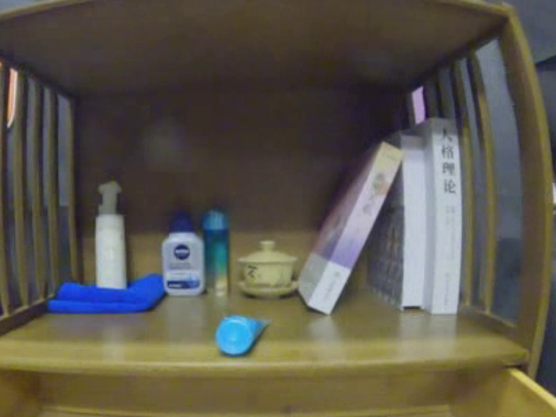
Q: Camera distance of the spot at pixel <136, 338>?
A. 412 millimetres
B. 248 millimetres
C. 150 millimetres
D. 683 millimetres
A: A.
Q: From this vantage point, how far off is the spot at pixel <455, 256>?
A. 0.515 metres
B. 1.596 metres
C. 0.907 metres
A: A.
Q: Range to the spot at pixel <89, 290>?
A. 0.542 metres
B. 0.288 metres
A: A.
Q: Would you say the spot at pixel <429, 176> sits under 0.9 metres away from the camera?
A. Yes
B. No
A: A.
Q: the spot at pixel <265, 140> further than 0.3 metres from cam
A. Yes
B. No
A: A.
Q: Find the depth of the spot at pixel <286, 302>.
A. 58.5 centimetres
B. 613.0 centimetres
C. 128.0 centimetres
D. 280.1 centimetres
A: A.
